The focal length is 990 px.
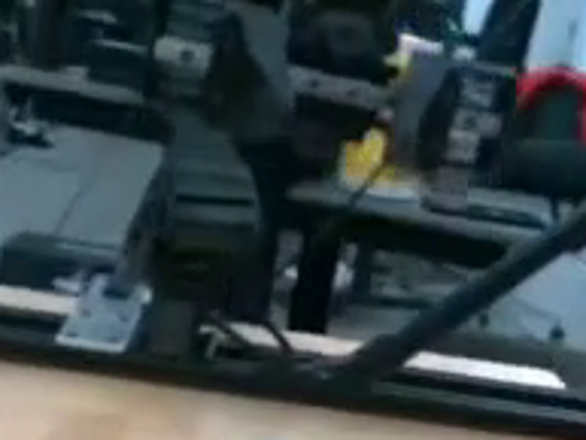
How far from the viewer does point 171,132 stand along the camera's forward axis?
0.761 metres

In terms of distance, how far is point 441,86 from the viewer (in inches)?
19.34

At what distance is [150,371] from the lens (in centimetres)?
73.5

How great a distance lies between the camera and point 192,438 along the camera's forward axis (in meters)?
0.649

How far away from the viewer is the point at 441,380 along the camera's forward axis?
31.30 inches

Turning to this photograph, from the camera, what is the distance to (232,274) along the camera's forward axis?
761 mm

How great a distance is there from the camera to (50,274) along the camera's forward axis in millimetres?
3422

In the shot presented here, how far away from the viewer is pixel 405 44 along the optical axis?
0.499 meters

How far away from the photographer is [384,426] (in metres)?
0.724
